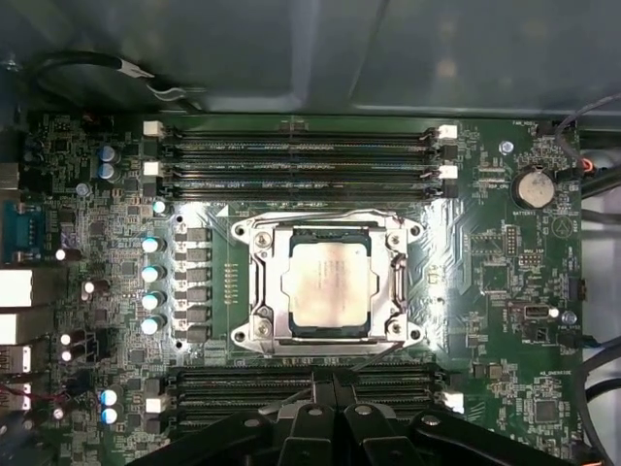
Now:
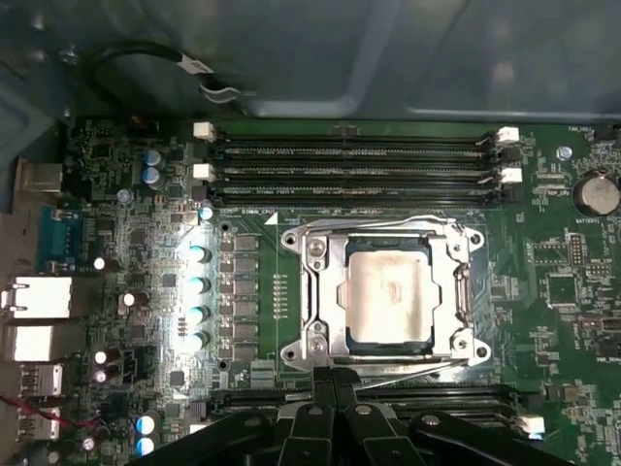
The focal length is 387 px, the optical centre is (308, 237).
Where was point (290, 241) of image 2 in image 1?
[240, 232]
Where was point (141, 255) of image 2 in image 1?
[101, 245]
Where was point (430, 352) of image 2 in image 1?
[366, 335]
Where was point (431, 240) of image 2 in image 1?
[371, 232]
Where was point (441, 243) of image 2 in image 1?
[381, 235]
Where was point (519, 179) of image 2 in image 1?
[454, 176]
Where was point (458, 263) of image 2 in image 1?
[396, 253]
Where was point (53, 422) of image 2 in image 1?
[25, 397]
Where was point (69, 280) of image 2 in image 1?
[29, 272]
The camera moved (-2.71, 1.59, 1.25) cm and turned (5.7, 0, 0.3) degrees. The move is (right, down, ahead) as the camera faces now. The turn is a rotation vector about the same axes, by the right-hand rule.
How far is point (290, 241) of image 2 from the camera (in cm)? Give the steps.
In image 1: (240, 232)
Lens distortion: small
Without the rotation = (240, 232) rotated by (-5.7, 0, -0.3) degrees = (240, 271)
Parallax in x = 240 - 290 = -50 px
Pixels from centre = 240 - 308 = -68 px
Depth = (focal length * move right - pixels from centre * move ahead) / parallax = (387 * (-2.71) - (-68) * 1.25) / (-50) = (-1048.77 - (-85)) / (-50) = -963.77 / (-50) = 19.3 cm
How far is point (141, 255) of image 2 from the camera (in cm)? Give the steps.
In image 1: (101, 245)
Lens distortion: small
Without the rotation = (101, 245) rotated by (-5.7, 0, -0.3) degrees = (100, 285)
Parallax in x = 100 - 141 = -41 px
Pixels from centre = 100 - 308 = -208 px
Depth = (focal length * move right - pixels from centre * move ahead) / parallax = (387 * (-2.71) - (-208) * 1.25) / (-41) = (-1048.77 - (-260)) / (-41) = -788.77 / (-41) = 19.2 cm
